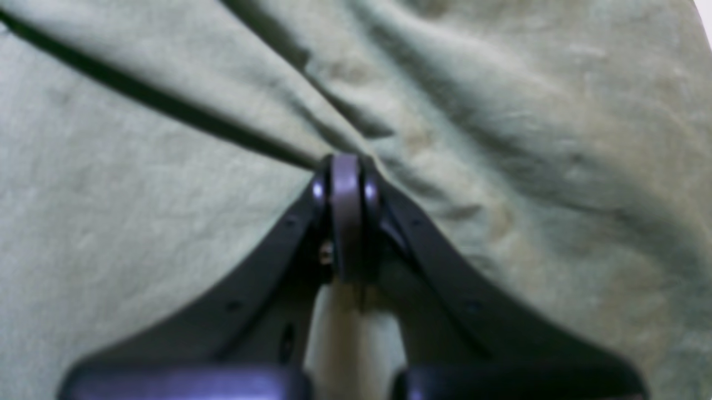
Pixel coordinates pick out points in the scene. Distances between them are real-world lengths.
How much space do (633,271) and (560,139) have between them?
64 mm

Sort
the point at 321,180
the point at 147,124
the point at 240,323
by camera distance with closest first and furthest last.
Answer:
the point at 240,323, the point at 321,180, the point at 147,124

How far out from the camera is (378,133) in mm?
129

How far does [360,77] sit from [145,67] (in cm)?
8.9

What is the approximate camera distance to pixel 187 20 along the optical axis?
0.423ft

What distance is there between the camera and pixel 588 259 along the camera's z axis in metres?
0.128

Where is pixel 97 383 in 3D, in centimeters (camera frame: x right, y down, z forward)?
(-3.2, 2.3, 3.7)

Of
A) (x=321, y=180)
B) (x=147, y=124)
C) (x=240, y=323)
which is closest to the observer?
(x=240, y=323)

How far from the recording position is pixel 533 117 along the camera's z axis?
0.409 feet

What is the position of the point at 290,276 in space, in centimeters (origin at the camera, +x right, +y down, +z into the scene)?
(-1.5, 1.8, 7.1)

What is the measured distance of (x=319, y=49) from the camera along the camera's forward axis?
0.132m

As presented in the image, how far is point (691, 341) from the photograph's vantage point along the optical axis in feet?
0.411

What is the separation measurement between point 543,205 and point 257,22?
14.6cm

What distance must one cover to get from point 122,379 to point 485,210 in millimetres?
124

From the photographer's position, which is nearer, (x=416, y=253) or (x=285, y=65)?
(x=416, y=253)

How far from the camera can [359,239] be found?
0.091 m

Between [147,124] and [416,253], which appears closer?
[416,253]

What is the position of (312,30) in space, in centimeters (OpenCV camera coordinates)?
(-1.9, -7.4, 13.2)

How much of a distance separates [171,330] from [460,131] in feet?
0.409

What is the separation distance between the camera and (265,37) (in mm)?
132

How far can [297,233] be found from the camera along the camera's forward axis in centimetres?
8.0

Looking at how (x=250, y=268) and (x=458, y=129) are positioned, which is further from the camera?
(x=458, y=129)

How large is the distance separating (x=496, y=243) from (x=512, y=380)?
0.097 meters
